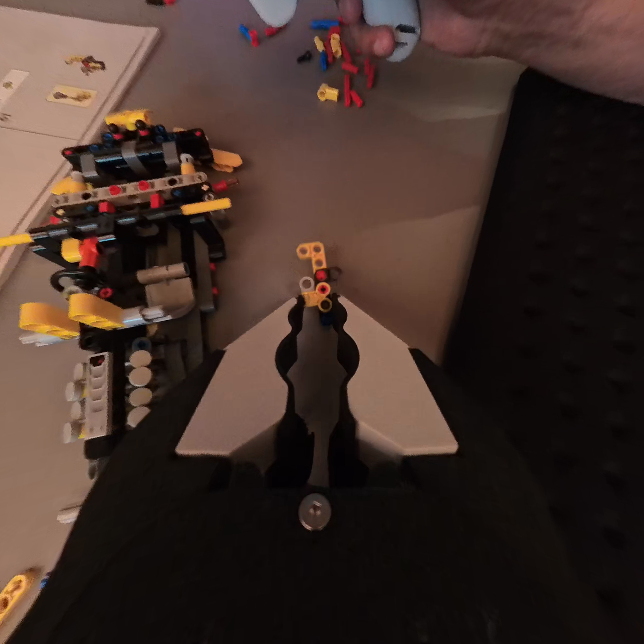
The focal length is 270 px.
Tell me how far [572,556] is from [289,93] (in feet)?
1.063

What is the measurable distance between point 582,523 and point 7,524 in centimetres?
25.9

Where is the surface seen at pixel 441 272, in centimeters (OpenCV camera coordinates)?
(7.5, -3.2, 17.1)

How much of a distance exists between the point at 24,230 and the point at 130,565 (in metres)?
0.224

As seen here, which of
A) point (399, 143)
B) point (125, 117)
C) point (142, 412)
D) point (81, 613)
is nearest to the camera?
point (81, 613)

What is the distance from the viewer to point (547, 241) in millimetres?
156

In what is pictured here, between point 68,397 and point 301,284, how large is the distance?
4.40 inches

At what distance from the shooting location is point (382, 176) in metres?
0.194

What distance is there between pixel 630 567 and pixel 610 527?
1.4 centimetres

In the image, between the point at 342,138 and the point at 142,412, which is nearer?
the point at 142,412

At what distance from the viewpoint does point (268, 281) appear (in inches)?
6.64

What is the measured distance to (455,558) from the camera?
4.4 cm

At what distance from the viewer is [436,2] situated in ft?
0.535

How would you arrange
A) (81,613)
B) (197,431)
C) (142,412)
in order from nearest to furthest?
1. (81,613)
2. (197,431)
3. (142,412)

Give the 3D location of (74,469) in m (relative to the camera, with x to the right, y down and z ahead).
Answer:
(-0.124, 0.074, 0.136)

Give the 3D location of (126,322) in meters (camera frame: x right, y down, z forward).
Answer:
(-0.079, 0.000, 0.110)

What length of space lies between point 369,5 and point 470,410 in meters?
0.229

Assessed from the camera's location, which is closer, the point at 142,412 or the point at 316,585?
the point at 316,585

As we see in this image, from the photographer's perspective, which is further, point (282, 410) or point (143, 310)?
point (143, 310)

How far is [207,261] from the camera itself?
16.0cm

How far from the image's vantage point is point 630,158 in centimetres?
17.4

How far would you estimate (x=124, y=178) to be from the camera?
0.579ft

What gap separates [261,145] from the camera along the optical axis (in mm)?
201
